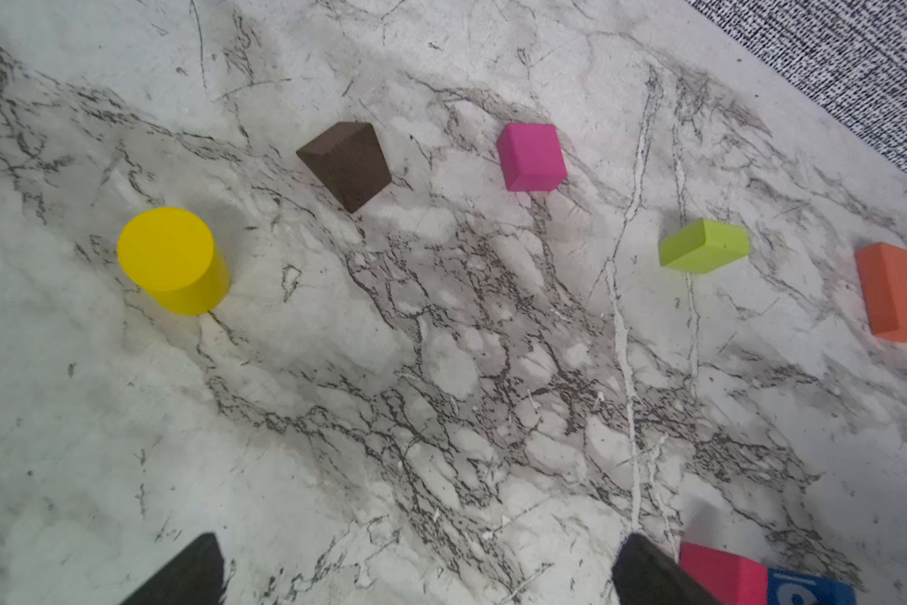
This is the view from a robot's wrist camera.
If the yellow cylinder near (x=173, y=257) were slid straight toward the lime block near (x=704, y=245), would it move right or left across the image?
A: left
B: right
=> B
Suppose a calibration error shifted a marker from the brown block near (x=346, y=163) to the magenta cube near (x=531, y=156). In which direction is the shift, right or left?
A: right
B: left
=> A
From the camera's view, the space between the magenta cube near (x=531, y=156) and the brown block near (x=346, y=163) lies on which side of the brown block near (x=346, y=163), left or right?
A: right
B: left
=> A
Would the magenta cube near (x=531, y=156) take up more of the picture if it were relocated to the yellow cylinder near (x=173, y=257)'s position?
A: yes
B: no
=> A
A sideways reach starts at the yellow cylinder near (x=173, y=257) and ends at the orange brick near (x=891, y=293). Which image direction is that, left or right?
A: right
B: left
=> A
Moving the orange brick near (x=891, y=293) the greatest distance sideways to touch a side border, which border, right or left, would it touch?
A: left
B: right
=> A
